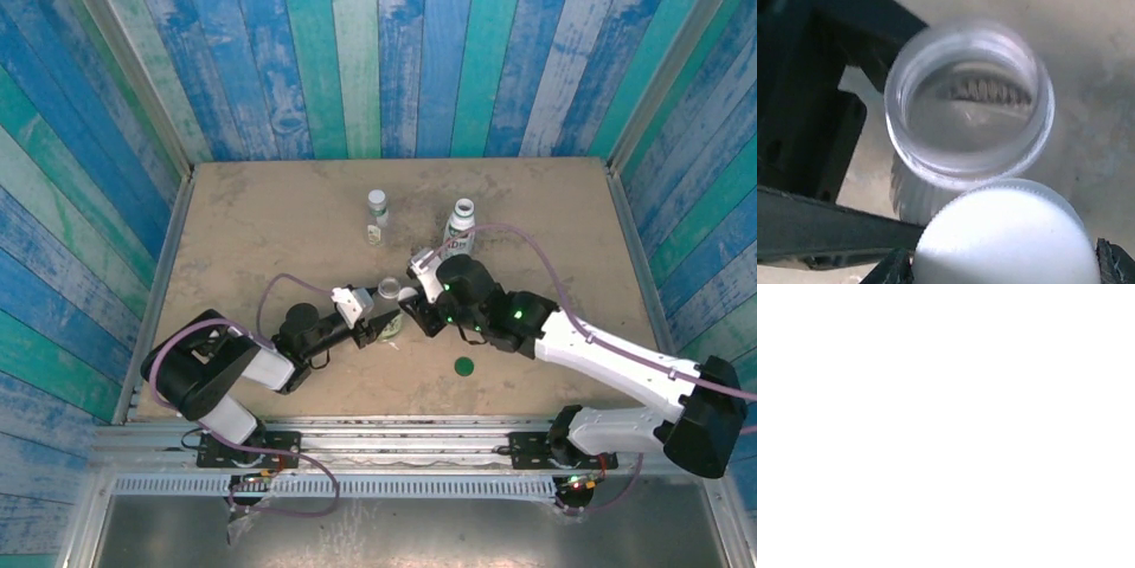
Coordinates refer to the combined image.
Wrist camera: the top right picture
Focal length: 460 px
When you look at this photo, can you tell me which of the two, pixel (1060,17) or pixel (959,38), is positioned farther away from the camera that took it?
Pixel (1060,17).
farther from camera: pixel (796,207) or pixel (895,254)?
Pixel (796,207).
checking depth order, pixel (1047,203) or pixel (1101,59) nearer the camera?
Pixel (1047,203).
